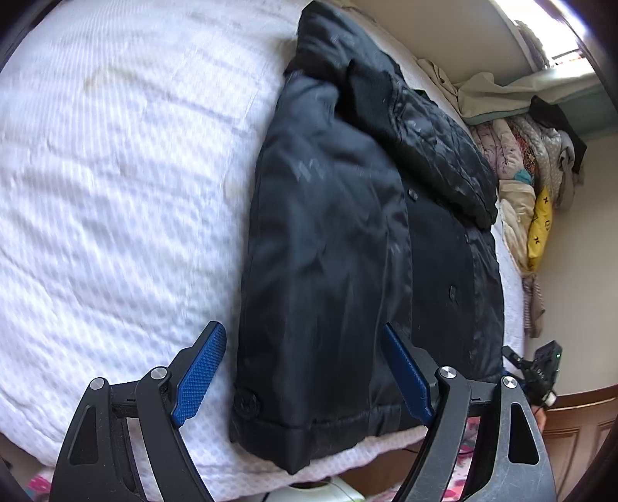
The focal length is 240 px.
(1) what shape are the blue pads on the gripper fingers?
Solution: They look roughly rectangular.
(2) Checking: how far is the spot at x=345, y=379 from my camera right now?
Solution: 5 inches.
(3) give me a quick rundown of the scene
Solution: A black padded jacket is laid out on a bed with a white quilted cover, and an open gripper with blue pads is at the bottom of the view. A pile of assorted fabric, including something yellow, sits by the wall on the right. Part of another dark gripper or robot arm pokes in at the right side.
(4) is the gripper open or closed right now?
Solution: It's open, with a wide gap between the two fingers.
